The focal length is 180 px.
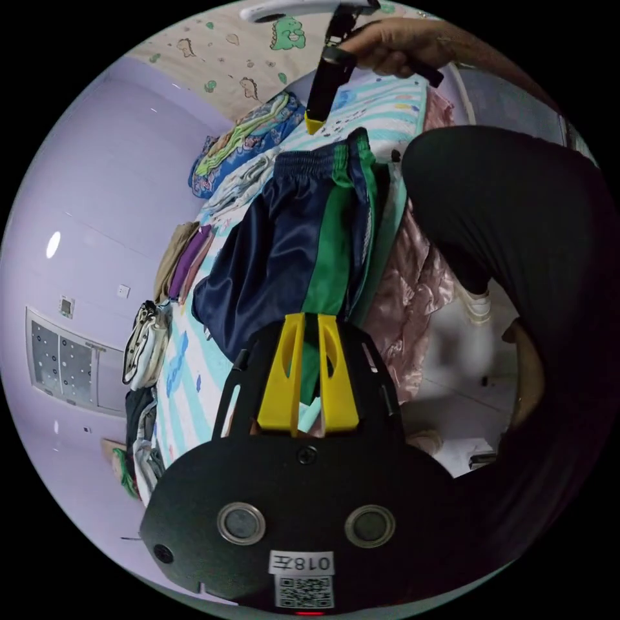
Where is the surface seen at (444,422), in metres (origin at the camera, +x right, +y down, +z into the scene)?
(0.742, 0.596, 0.768)

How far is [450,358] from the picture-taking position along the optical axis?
0.861 m

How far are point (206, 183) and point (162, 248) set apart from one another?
3.495ft

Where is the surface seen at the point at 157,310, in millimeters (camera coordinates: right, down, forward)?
(-1088, -38, 1010)

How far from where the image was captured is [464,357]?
813 mm

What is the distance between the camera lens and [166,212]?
1707mm

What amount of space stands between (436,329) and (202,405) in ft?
4.003

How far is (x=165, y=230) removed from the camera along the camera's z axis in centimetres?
180.4

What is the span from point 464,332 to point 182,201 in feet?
10.633

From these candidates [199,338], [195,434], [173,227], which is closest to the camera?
[195,434]

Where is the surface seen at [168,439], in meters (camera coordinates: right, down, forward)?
(-0.717, 0.610, 0.605)

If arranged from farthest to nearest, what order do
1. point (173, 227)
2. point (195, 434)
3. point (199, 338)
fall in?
point (173, 227) > point (199, 338) > point (195, 434)

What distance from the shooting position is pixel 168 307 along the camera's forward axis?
1.162 metres

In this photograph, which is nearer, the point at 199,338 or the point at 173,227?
the point at 199,338

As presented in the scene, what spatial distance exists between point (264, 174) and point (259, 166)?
6.8cm

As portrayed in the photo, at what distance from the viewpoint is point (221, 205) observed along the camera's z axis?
94.5 cm

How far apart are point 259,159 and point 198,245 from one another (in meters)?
0.625

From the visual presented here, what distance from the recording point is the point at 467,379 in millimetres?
768

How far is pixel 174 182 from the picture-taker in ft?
5.165

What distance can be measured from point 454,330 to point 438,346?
142 millimetres

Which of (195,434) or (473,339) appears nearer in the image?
(195,434)

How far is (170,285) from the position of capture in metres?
0.887
